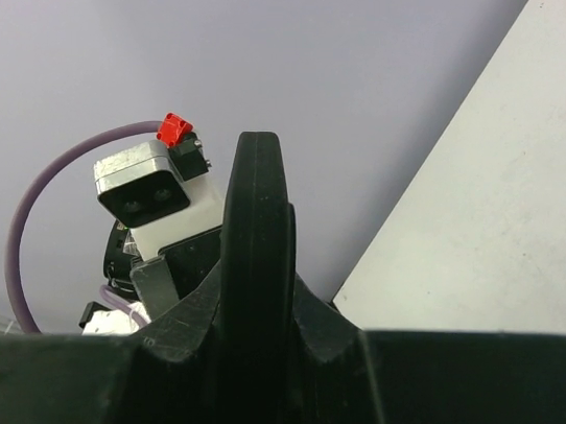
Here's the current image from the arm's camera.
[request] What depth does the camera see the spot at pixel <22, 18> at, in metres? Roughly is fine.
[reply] around 0.59 m
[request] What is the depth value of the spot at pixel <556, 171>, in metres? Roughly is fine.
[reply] around 0.54 m
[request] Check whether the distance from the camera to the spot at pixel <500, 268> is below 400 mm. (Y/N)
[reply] N
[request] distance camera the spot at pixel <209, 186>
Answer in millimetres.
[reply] around 248 mm
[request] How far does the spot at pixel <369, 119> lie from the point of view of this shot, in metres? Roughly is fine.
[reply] around 0.78 m
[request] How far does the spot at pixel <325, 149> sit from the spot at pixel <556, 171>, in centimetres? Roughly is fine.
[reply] around 37 cm
